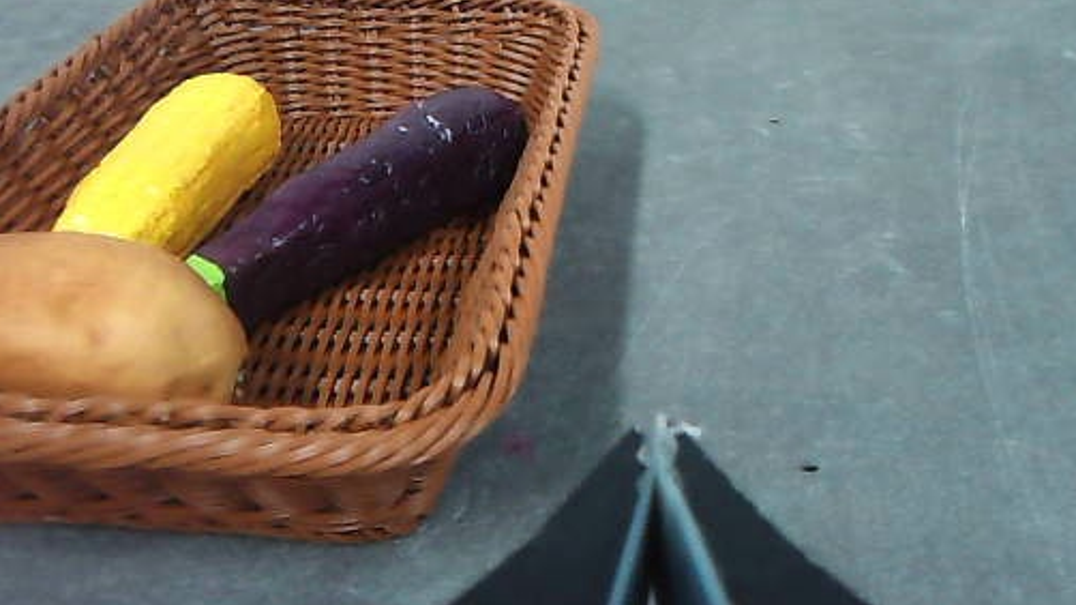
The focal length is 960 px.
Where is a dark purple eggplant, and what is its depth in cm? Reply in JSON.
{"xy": [361, 202], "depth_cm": 32.8}
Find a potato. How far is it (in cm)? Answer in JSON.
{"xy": [93, 318], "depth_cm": 23.3}
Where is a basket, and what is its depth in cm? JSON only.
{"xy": [468, 363], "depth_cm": 22.6}
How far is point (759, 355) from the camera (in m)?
0.339
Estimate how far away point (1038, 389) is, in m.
0.331
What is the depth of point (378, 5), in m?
0.429
